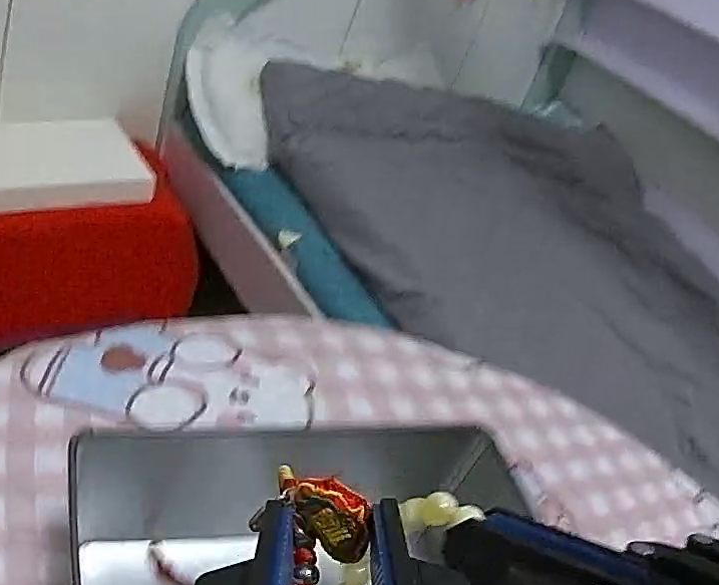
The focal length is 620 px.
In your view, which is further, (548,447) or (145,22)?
(145,22)

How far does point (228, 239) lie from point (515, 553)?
1.010 m

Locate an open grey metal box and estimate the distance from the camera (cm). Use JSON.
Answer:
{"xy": [167, 479], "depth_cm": 18.0}

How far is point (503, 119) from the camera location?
4.575 ft

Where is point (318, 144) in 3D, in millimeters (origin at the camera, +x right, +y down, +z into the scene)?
(-71, -263, 1083)

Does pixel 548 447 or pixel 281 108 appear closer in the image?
pixel 548 447

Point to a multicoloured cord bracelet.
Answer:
(328, 514)

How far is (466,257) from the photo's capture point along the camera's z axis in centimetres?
94.5

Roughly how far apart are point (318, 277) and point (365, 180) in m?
0.213

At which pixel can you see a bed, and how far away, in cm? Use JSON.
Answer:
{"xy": [528, 248], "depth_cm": 104.1}

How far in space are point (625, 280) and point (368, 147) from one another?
53.4 cm

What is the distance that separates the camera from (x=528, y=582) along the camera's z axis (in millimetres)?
129

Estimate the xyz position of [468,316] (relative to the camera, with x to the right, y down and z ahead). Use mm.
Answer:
(146, 31, 824)

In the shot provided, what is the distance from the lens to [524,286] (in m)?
0.933

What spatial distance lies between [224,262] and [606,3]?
4.676ft

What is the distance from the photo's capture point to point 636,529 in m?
0.295

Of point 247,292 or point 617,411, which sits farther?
point 247,292

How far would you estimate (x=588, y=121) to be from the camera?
5.986ft

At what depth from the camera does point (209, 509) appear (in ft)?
0.647

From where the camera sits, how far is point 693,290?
1148 mm
